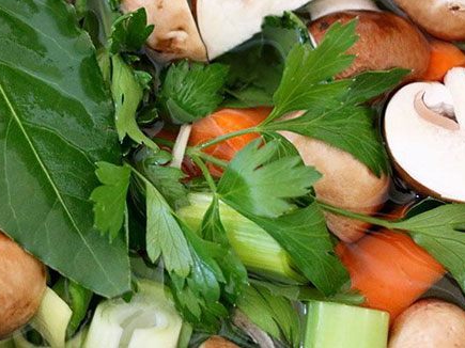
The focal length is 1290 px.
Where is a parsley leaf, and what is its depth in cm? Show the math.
Position in the image: (265, 180)
Edges: (219, 182), (321, 176)
Size in the image = √((321 - 219)² + (182 - 176)²) = 102 px
Real size ≈ 2.1 cm
Distance from the camera = focal length · real size / size in the image = 1290 · 2.1 / 102 = 26.6 cm
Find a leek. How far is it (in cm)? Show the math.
Position in the image: (245, 239)
Edges: (188, 199), (304, 282)
Size in the image = √((304 - 188)² + (282 - 199)²) = 143 px
Real size ≈ 3.1 cm
Distance from the camera = focal length · real size / size in the image = 1290 · 3.1 / 143 = 28.0 cm
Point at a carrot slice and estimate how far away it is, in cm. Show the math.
Position in the image: (389, 270)
Edges: (337, 253), (434, 283)
Size in the image = √((434 - 337)² + (283 - 253)²) = 102 px
Real size ≈ 2.3 cm
Distance from the camera = focal length · real size / size in the image = 1290 · 2.3 / 102 = 29.1 cm
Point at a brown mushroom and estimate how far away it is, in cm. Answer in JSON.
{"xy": [159, 1], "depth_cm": 29.2}
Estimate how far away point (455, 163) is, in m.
0.287
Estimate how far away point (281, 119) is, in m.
0.283
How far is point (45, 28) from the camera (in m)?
0.283
